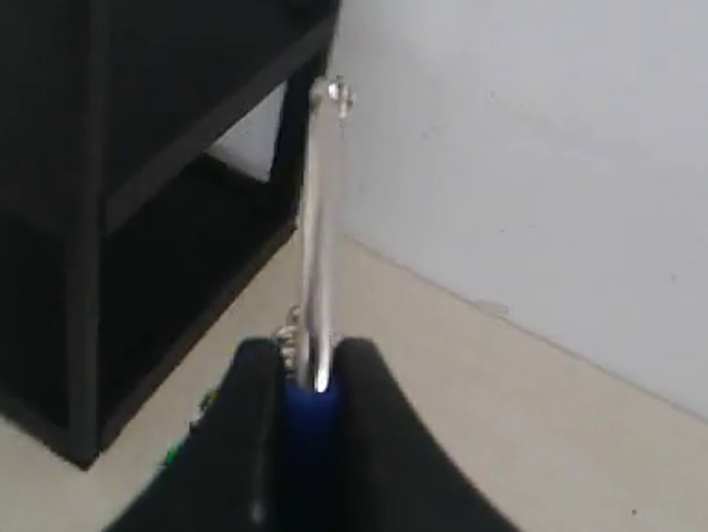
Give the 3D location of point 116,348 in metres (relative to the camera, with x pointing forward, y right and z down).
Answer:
(0.522, -0.136, 0.047)

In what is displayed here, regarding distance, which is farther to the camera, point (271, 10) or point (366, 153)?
point (366, 153)

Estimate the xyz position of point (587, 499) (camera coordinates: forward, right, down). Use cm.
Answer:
(52.8, 12.8, 12.7)

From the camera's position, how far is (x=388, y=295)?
618mm

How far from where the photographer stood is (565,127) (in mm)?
505

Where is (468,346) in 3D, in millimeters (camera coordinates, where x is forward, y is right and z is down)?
(596, 73, 51)

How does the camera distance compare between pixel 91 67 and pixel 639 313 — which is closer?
pixel 91 67

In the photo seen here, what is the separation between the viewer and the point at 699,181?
1.594ft

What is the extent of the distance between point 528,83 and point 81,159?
0.865ft

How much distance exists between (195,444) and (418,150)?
48.8 centimetres

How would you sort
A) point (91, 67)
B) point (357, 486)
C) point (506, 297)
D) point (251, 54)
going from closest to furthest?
1. point (357, 486)
2. point (91, 67)
3. point (251, 54)
4. point (506, 297)

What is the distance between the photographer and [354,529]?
8.4cm

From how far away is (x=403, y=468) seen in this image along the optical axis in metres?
0.087

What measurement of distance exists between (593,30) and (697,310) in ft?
0.583

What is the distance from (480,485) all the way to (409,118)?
215mm

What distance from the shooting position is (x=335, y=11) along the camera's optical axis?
50.3 cm

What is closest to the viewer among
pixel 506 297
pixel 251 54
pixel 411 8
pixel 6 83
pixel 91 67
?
pixel 91 67

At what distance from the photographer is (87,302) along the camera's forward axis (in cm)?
40.3

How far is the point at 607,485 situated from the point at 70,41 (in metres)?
0.391

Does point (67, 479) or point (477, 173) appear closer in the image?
point (67, 479)

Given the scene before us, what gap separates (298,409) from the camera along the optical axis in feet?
0.336

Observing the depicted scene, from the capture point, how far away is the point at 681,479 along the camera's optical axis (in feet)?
1.797

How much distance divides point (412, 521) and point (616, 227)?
47.5 centimetres
